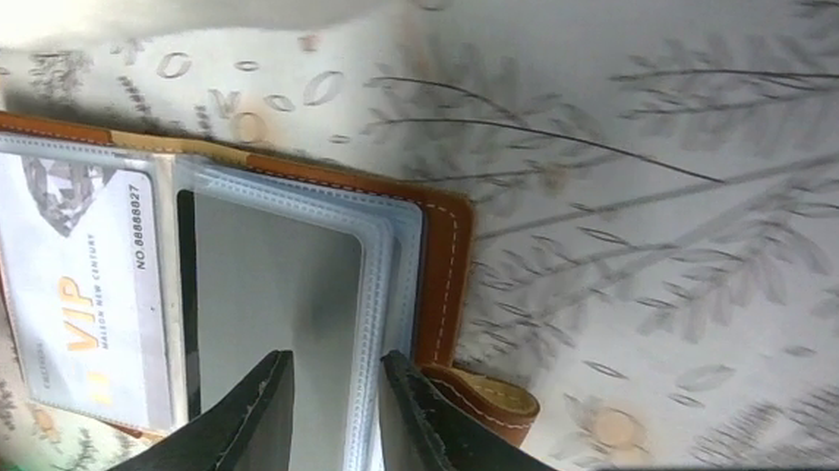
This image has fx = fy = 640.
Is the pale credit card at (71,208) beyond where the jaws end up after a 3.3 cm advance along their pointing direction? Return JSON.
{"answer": true}
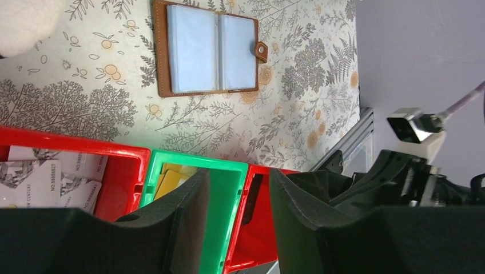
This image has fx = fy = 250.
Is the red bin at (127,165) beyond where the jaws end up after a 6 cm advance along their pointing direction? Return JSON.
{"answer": false}
